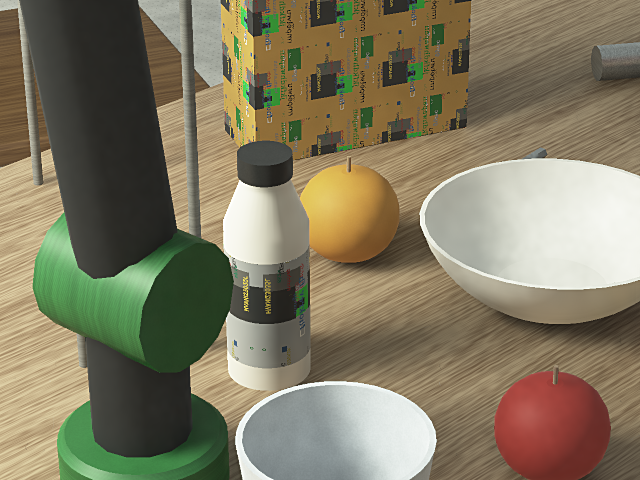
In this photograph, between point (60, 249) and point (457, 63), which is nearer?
point (60, 249)

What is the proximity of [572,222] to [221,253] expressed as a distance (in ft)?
1.144

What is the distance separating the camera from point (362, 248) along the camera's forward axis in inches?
45.38

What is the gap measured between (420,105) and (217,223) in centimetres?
18.9

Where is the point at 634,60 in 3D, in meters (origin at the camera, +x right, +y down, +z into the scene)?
(0.235, -0.134, 1.403)

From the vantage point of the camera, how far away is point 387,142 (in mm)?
1327

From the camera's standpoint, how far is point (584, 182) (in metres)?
1.189

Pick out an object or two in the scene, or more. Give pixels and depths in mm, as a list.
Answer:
- bowl (540, 237): 1186 mm

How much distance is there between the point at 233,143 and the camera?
1327 mm

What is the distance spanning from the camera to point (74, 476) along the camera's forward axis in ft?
3.083

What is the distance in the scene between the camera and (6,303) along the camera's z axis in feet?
3.733

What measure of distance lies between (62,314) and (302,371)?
0.190m

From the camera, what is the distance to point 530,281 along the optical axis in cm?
115.0

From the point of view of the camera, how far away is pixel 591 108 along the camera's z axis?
1.375 metres

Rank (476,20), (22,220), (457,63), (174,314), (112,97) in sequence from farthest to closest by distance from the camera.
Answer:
(476,20) → (457,63) → (22,220) → (174,314) → (112,97)

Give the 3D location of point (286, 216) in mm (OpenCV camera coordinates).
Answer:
(-18, -13, 1009)

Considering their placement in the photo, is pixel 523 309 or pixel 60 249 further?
pixel 523 309

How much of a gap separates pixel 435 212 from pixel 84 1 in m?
0.398
